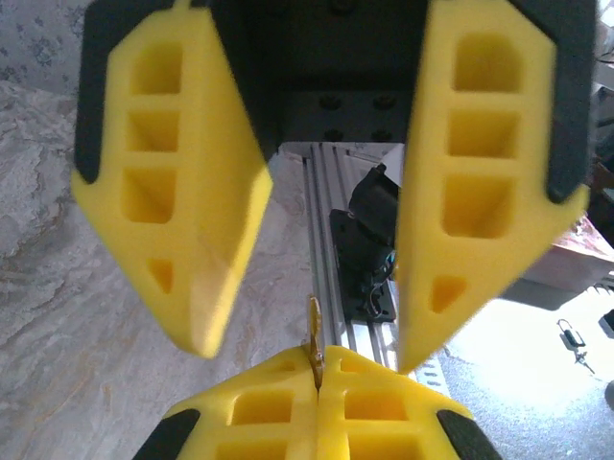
How much further from the lens than pixel (95, 63) is pixel (30, 211)? Report lengths in mm.
approximately 352 mm
How much further from the lens than pixel (207, 71) is pixel (77, 57)? Report lengths in mm.
approximately 556 mm
How much further from the lens than pixel (214, 269) is pixel (118, 350)? Report lengths in mm.
approximately 273 mm
How much further from the lens than pixel (133, 242) is the small brass key at (313, 331)? Report lengths in mm.
approximately 22 mm
